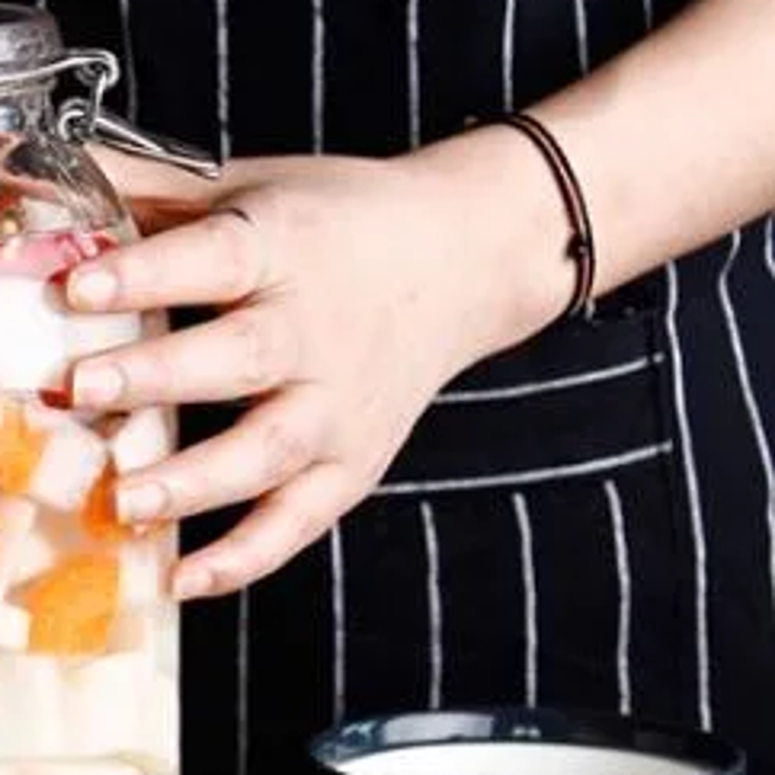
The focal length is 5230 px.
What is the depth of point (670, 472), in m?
1.609
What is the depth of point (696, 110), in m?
1.517
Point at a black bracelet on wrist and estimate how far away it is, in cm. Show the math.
Position in the image: (571, 209)
Endpoints: (530, 113), (594, 312)
Apparent span = sqrt((594 - 530)^2 + (312 - 113)^2) = 209 px
Actual span ≈ 5.9 cm
Depth = focal length * actual span / apparent span = 5230 * 5.9 / 209 = 147.6 cm
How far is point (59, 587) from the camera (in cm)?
129.3
